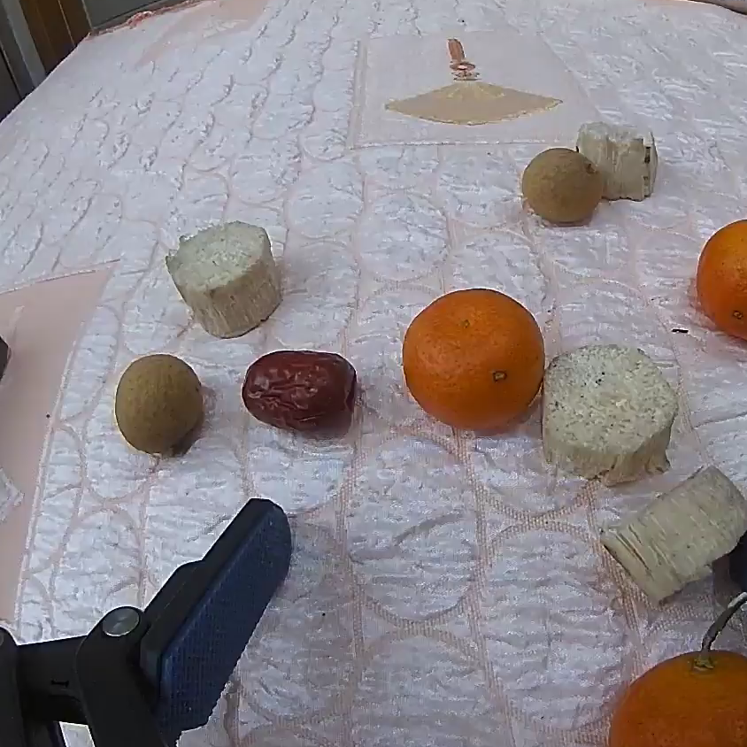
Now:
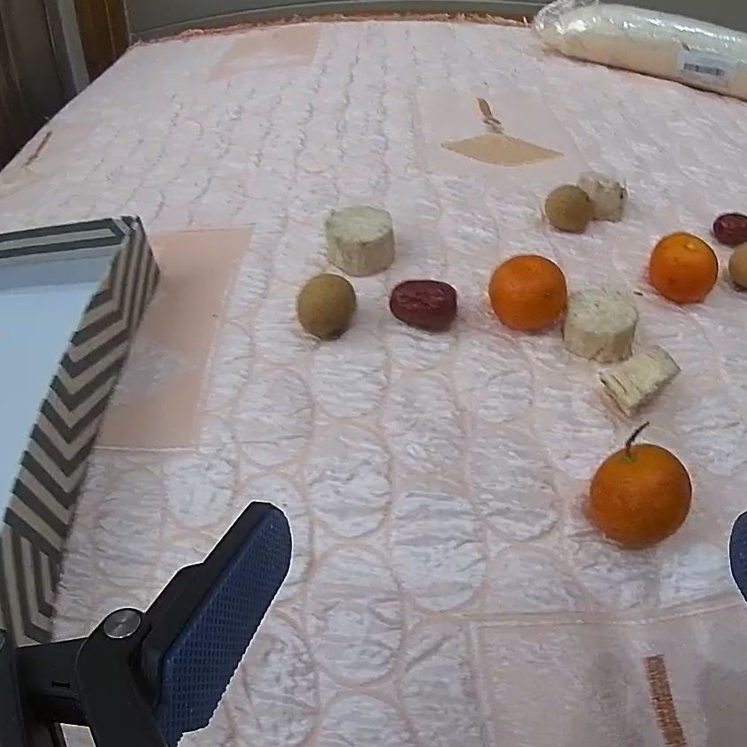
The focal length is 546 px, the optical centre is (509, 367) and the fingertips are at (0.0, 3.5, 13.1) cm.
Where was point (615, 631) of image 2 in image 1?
out of view
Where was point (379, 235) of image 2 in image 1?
[239, 273]
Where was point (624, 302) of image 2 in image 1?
[650, 370]
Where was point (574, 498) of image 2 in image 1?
out of view
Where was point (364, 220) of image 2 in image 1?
[224, 248]
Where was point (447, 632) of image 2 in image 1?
out of view
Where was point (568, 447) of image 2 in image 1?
[538, 668]
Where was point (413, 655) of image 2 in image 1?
out of view
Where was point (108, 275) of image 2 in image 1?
out of view
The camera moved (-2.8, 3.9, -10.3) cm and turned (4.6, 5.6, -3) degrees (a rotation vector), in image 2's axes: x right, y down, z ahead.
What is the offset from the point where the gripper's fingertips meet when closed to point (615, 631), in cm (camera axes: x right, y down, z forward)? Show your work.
Match in image 1: out of view, so can't triangulate
Estimated depth ≈ 15.2 cm
Right of the camera ≈ 3.3 cm
Down from the camera ≈ 8.2 cm
Offset = (right, down, depth) − fingertips = (3.3, 8.2, 15.2) − (0.0, 3.5, 13.1) = (3.3, 4.7, 2.1) cm
If I closed now, would that point be between the fingertips? no
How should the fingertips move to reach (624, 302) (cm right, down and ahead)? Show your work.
Match in image 1: (650, 370)
Lens distortion: small
With the camera's turn undone = (650, 370) rotated by (-4.6, -5.6, 3) degrees = (593, 419)
Shift in y = 419 − 302 = 117 px
Pixels from centre = 419 − 367 = 52 px
Depth = (focal length × move down − pixels from centre × move ahead) / shift = (546 × 3.9 − 52 × (-10.3)) / 117 = (2129.4 − (-535.6)) / 117 = 2665 / 117 = 22.8 cm
Right of the camera = (x − centre x) × depth / focal length = (624 − 509) × 22.8 / 546 = 4.8 cm
Down from the camera = (y − centre y) × depth / focal length = (302 − 367) × 22.8 / 546 = -2.7 cm
Offset = (right, down, depth) − fingertips = (4.8, -2.7, 22.8) − (0.0, 3.5, 13.1) = (4.8, -6.2, 9.7) cm
If I closed now, would that point be between the fingertips? no
